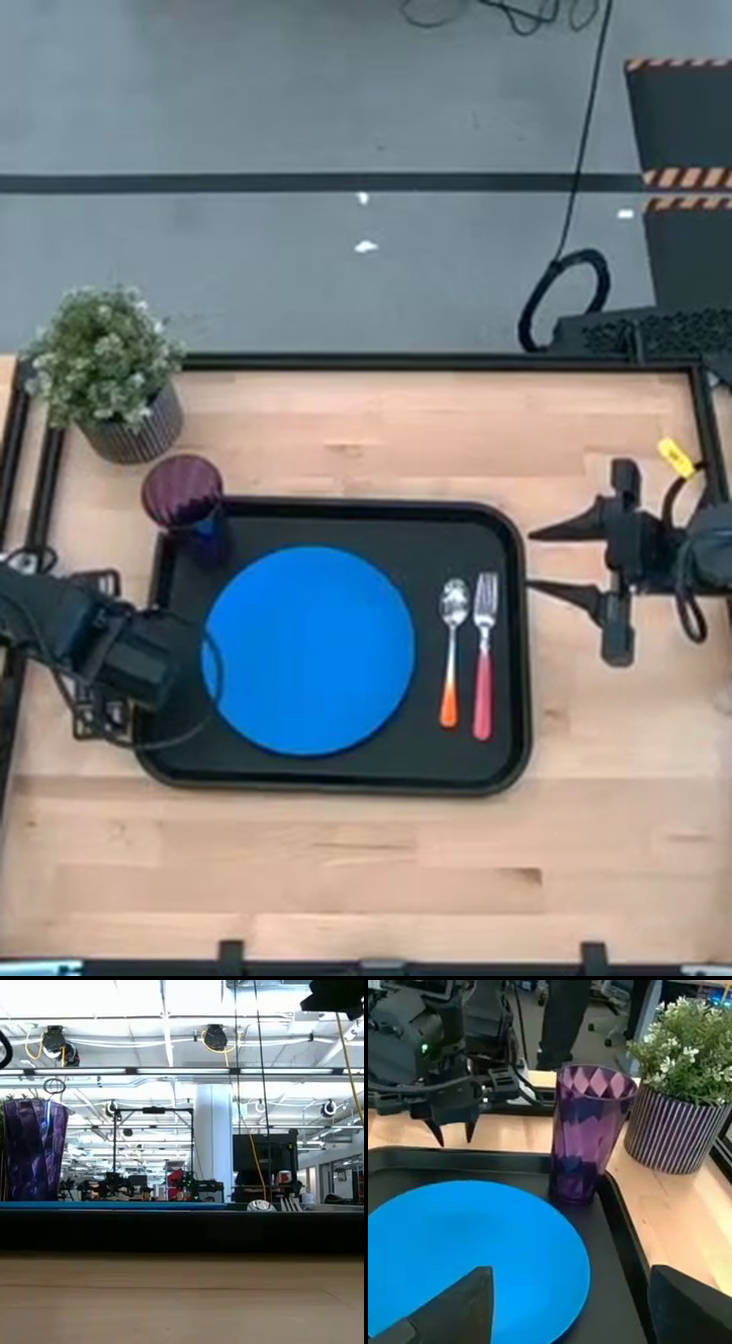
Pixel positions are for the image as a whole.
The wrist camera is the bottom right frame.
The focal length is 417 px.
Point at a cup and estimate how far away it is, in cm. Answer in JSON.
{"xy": [590, 1130], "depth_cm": 43.8}
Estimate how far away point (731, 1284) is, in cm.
45.4
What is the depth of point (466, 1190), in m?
0.494
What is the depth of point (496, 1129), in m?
0.639
